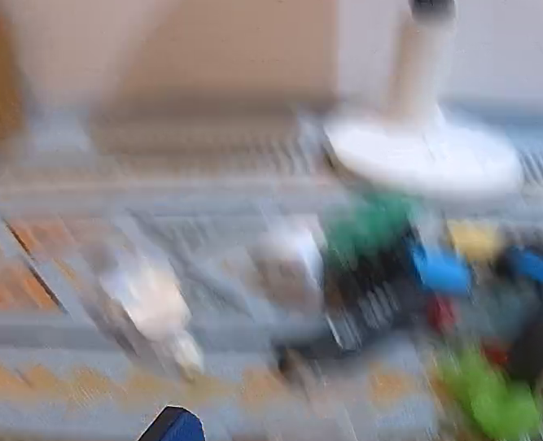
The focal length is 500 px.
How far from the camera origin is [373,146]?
37.8 centimetres

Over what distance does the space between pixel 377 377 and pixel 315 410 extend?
33 mm

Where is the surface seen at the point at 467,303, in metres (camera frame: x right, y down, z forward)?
(0.097, 0.041, 0.233)

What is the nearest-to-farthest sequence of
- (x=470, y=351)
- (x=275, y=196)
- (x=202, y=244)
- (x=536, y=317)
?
(x=536, y=317) < (x=470, y=351) < (x=202, y=244) < (x=275, y=196)

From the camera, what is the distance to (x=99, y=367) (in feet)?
0.69

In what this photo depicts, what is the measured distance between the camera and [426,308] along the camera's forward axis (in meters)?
0.23

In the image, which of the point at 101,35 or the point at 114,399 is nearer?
the point at 114,399

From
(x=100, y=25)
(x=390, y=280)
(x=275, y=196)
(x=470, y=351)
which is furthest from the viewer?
(x=100, y=25)

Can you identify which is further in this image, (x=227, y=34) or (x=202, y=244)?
(x=227, y=34)

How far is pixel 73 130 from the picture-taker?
46.0 cm

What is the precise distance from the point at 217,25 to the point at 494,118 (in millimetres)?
289

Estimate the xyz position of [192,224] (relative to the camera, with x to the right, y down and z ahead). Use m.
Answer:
(-0.050, 0.002, 0.313)

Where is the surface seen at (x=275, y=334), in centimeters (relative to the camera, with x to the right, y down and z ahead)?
(0.1, 5.2, 22.9)

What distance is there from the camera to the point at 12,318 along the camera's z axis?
23.9 cm

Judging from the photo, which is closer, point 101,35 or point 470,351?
point 470,351

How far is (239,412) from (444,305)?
4.38 inches

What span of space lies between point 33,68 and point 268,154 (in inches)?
11.19

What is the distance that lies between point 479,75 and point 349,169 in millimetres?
205

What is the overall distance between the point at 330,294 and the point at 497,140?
0.25 metres

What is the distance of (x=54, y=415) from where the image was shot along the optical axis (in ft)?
0.62

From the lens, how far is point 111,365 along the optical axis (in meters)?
0.21

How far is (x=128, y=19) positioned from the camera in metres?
0.45

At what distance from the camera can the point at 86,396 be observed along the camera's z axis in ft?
0.65
